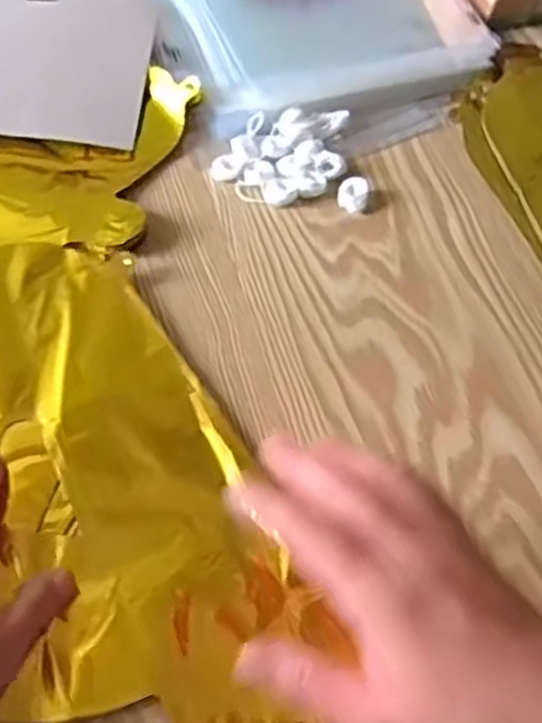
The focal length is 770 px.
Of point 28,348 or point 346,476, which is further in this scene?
point 28,348

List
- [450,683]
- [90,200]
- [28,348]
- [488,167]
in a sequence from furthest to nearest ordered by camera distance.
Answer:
1. [488,167]
2. [90,200]
3. [28,348]
4. [450,683]

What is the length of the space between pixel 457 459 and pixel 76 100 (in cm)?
38.6

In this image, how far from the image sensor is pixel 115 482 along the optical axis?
0.42 metres

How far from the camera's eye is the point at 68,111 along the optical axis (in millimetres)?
579

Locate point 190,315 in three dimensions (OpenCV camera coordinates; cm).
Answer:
(-5.3, -3.0, 49.4)

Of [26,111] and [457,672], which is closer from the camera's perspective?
[457,672]

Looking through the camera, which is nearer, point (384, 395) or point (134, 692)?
point (134, 692)

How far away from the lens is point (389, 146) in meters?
0.60

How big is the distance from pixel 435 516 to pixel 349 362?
0.611 ft

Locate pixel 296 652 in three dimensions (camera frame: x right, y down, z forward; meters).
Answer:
(0.009, 0.110, 0.295)

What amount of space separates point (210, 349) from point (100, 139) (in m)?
0.20

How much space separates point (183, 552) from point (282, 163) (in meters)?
0.29

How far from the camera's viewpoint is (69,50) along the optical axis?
607 mm

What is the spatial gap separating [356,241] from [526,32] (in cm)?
28.1

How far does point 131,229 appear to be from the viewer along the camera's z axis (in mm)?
513

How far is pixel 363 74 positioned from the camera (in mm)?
634

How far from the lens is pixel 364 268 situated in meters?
0.53

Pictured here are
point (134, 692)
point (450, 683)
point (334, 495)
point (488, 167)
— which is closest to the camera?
point (450, 683)

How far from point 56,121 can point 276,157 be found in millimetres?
171

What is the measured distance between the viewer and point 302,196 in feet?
1.82

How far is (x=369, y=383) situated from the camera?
0.48 m

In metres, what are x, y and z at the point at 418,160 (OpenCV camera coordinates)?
(0.106, -0.148, 0.590)
